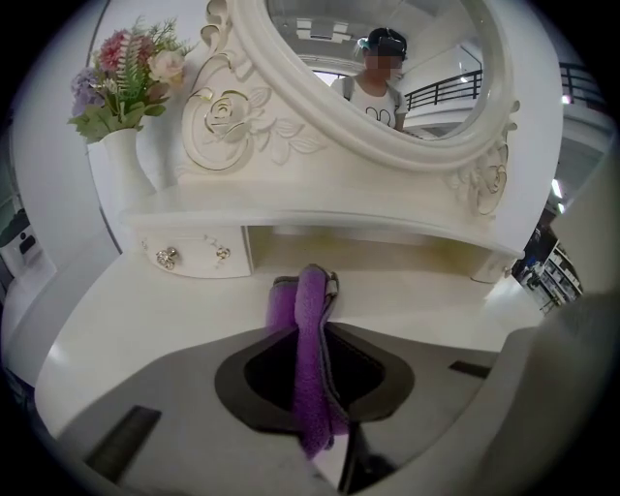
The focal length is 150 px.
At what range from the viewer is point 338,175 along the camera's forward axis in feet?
0.665

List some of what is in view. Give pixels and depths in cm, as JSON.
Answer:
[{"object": "purple cloth", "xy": [312, 359], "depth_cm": 8.4}]

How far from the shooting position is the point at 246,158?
183mm

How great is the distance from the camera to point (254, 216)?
11.1 centimetres

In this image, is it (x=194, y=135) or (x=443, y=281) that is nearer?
(x=194, y=135)

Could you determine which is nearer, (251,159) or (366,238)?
(251,159)

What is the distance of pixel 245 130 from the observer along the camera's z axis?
0.512 ft

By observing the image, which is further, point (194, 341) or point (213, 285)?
point (213, 285)

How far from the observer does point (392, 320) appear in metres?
0.139

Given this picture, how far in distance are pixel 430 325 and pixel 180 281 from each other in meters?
0.313

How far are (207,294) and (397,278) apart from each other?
0.249 metres

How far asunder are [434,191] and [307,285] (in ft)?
0.919

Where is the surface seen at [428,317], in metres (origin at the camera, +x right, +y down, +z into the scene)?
(0.146, 0.085, 0.141)

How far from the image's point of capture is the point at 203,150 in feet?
0.540

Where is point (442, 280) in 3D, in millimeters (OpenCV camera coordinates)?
(222, 54, 192)

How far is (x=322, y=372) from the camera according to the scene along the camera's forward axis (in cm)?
8.1

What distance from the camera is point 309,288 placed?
110mm

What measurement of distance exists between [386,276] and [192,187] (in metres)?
0.335
